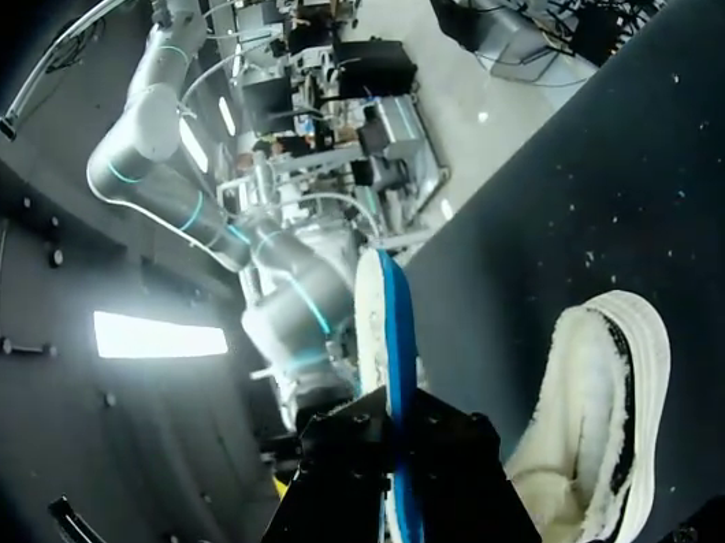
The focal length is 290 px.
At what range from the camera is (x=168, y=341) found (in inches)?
87.65

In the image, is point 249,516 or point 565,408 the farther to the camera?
point 249,516

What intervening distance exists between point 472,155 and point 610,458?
1596mm

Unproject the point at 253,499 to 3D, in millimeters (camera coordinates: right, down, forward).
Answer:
(-2027, 3757, 3501)

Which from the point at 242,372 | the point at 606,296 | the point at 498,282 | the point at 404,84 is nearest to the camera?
the point at 606,296

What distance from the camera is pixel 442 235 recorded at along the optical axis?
0.401 m

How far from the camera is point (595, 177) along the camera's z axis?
0.134 m

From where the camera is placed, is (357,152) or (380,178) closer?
(357,152)

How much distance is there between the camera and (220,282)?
16.806 feet

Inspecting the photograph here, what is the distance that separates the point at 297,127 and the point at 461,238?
93.53 inches

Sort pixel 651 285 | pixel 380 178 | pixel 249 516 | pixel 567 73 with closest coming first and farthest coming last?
pixel 651 285 < pixel 567 73 < pixel 380 178 < pixel 249 516

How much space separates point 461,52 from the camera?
118.1cm

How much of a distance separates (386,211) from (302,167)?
1443 millimetres

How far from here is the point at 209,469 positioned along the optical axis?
3004mm

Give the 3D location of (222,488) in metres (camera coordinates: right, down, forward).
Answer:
(-2.232, 3.098, 2.993)

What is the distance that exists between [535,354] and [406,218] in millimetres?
2447

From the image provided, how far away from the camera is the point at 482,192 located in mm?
276

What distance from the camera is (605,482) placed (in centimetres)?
7.6

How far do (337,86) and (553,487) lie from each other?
90.79 inches

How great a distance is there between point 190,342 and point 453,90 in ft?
10.611

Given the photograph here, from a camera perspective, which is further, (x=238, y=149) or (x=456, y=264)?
(x=238, y=149)

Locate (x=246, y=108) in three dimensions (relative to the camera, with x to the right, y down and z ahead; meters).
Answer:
(-0.935, -1.260, 1.864)

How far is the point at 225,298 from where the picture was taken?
5.493 metres
